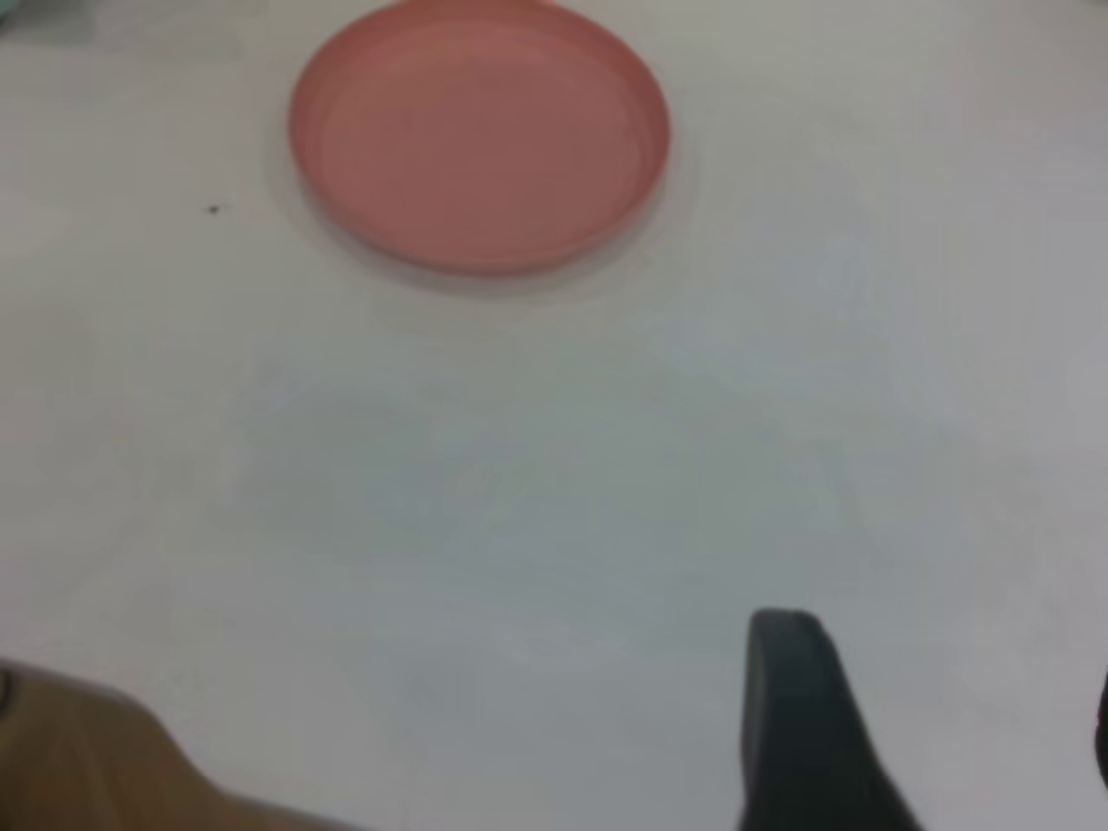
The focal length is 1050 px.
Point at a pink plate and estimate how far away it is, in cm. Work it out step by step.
Pixel: (480, 134)
Edge pixels: (289, 137), (669, 137)
Apparent span = 669 − 289 = 380 px
Real span ≈ 20.2 cm
Distance = focal length × real span / apparent span = 1050 × 20.2 / 380 = 55.8 cm
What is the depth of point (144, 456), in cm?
46.8
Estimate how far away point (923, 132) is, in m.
0.600
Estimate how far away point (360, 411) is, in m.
0.486
